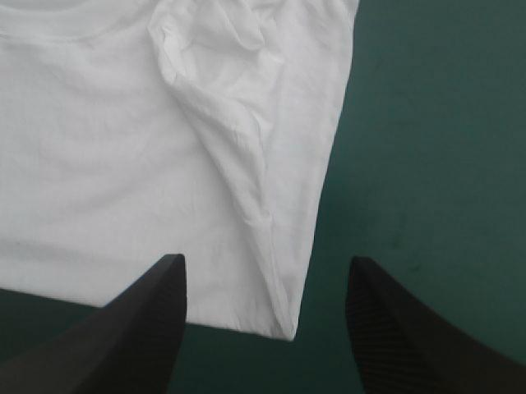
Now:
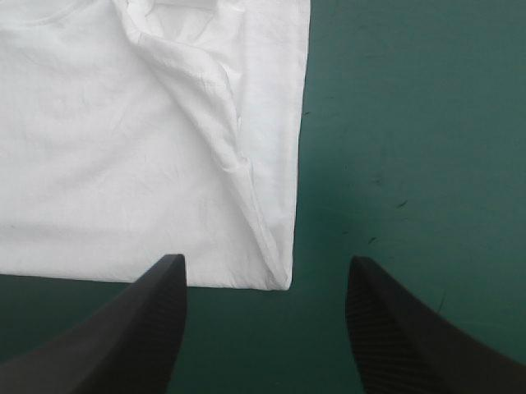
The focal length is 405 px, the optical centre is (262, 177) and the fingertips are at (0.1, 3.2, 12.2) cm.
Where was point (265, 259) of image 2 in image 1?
[275, 311]
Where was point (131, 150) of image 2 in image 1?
[149, 182]
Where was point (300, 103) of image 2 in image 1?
[327, 159]
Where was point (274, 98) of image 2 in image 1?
[302, 149]
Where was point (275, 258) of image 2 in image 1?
[284, 310]
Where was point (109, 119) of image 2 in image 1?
[131, 148]
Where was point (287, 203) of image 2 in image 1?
[301, 255]
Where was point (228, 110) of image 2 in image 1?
[258, 166]
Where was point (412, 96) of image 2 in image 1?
[439, 165]
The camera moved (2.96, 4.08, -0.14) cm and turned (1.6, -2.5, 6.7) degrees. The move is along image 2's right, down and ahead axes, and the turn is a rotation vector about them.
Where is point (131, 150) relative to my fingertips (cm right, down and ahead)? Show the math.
In image 1: (149, 182)
Lens distortion: small
Without the rotation = (149, 182) rotated by (-1.6, 2.5, -6.7) degrees = (170, 205)
Shift in y = 205 - 150 = 55 px
Pixels from centre = 205 - 177 = 28 px
Depth = (focal length * move down - pixels from centre * move ahead) / shift = (405 * 4.08 - 28 * (-0.14)) / 55 = (1652.4 - (-3.92)) / 55 = 1656.32 / 55 = 30.1 cm
Right of the camera = (x - centre x) * depth / focal length = (131 - 262) * 30.1 / 405 = -9.7 cm
Down from the camera = (y - centre y) * depth / focal length = (150 - 177) * 30.1 / 405 = -2.0 cm
Offset = (right, down, depth) - fingertips = (-9.7, -2.0, 30.1) - (0.1, 3.2, 12.2) = (-9.8, -5.2, 17.9) cm
Between the fingers? no
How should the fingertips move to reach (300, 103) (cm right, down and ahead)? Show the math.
In image 1: (327, 159)
Lens distortion: small
Without the rotation = (327, 159) rotated by (-1.6, 2.5, -6.7) degrees = (343, 162)
Shift in y = 162 - 103 = 59 px
Pixels from centre = 162 - 177 = -15 px
Depth = (focal length * move down - pixels from centre * move ahead) / shift = (405 * 4.08 - (-15) * (-0.14)) / 59 = (1652.4 - 2.1) / 59 = 1650.3 / 59 = 28.0 cm
Right of the camera = (x - centre x) * depth / focal length = (300 - 262) * 28.0 / 405 = 2.6 cm
Down from the camera = (y - centre y) * depth / focal length = (103 - 177) * 28.0 / 405 = -5.1 cm
Offset = (right, down, depth) - fingertips = (2.6, -5.1, 28.0) - (0.1, 3.2, 12.2) = (2.5, -8.3, 15.8) cm
Between the fingers? no
